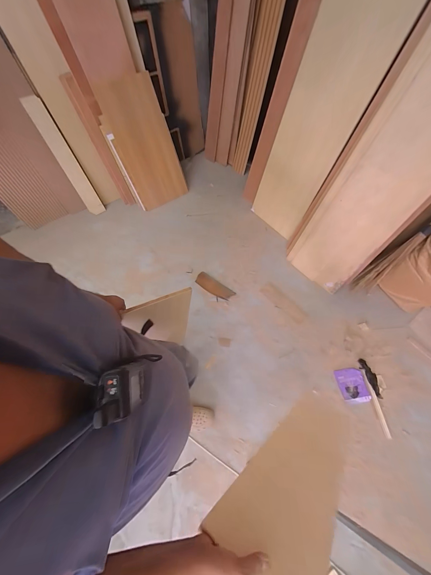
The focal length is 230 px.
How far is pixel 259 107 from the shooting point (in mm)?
1912

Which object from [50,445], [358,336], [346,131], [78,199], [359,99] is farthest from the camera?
[78,199]

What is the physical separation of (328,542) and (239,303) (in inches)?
49.99

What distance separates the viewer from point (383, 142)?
1128mm

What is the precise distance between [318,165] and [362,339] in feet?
3.978

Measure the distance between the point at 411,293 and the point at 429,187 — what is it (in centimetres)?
70.0

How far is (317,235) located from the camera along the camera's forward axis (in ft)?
5.115

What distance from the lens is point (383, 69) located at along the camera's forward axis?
106.9cm

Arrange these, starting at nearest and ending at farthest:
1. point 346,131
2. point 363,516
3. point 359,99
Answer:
point 363,516 < point 359,99 < point 346,131

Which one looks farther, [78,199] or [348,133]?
[78,199]

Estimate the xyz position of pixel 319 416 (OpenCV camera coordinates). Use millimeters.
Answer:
(583, 722, 1270)

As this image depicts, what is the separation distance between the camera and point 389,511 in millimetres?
1044

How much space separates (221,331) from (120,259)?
1.057 m

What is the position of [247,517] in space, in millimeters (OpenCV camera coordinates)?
(62, 444, 438)

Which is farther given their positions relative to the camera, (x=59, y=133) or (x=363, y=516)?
(x=59, y=133)

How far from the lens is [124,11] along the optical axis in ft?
4.273

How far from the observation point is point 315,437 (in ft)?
3.979

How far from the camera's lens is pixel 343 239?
56.43 inches

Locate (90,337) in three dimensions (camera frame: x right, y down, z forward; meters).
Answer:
(-0.143, 0.057, 0.259)

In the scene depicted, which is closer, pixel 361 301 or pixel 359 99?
pixel 359 99

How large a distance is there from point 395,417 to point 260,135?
229.0cm

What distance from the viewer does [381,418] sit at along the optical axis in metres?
1.231

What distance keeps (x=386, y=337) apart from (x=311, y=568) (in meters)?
1.462
